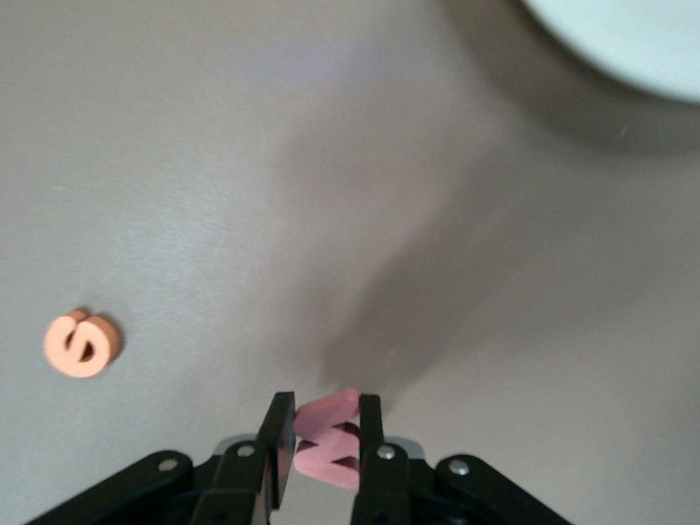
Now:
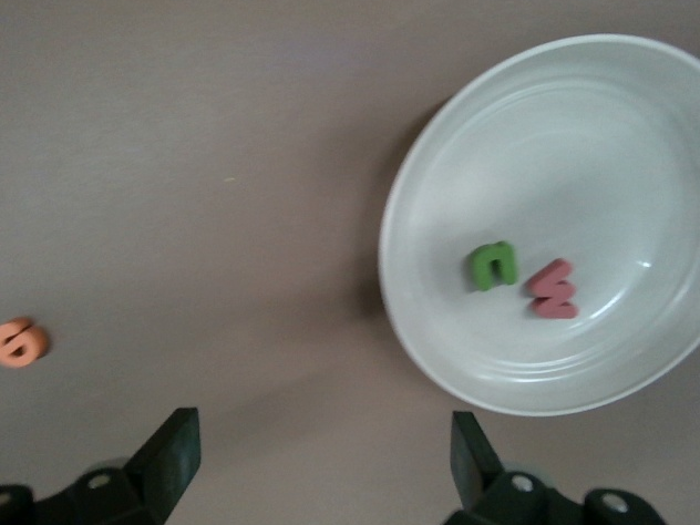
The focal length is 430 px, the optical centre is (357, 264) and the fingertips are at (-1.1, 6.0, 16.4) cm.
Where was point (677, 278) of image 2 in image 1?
out of view
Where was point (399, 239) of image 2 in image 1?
out of view
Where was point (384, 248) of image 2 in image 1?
out of view
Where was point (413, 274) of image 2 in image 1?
out of view
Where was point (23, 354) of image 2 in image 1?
[94, 354]
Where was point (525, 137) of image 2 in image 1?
out of view
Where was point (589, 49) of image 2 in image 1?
out of view
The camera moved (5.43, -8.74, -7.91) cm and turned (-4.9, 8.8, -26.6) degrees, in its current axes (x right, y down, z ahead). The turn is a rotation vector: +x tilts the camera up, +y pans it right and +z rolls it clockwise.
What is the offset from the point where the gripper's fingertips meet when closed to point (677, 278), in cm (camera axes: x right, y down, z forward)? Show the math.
Same point in image 1: out of view, so can't triangulate
Depth by eye ≈ 24.2 cm
Right of the camera ≈ 18.3 cm
Down from the camera ≈ 0.8 cm
Offset = (right, down, depth) - fingertips = (18.3, 0.8, 24.2) - (-1.1, 6.0, 16.4) = (19.4, -5.2, 7.8) cm
Is that point where the fingertips would close? no
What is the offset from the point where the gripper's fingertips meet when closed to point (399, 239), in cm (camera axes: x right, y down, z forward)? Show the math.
Same point in image 1: out of view, so can't triangulate
Depth by eye ≈ 21.8 cm
Right of the camera = (x - centre x) × depth / focal length = (399 - 357) × 21.8 / 430 = 2.1 cm
Down from the camera = (y - centre y) × depth / focal length = (239 - 264) × 21.8 / 430 = -1.3 cm
Offset = (right, down, depth) - fingertips = (2.1, -1.3, 21.8) - (-1.1, 6.0, 16.4) = (3.2, -7.3, 5.4) cm
Is that point where the fingertips would close? no
